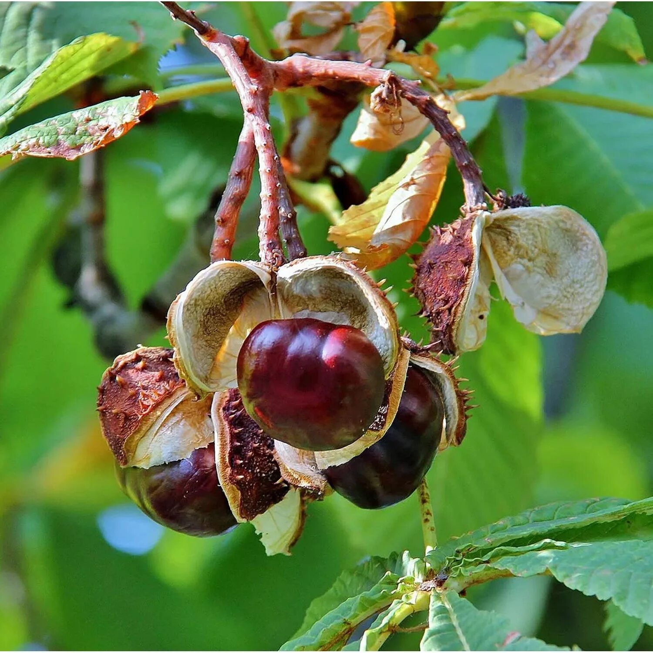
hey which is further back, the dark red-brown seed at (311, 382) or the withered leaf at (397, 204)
Looks like the withered leaf.
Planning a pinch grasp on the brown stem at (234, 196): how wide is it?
Looks like 5 mm.
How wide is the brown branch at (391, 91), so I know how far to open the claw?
Somewhere near 6 mm.
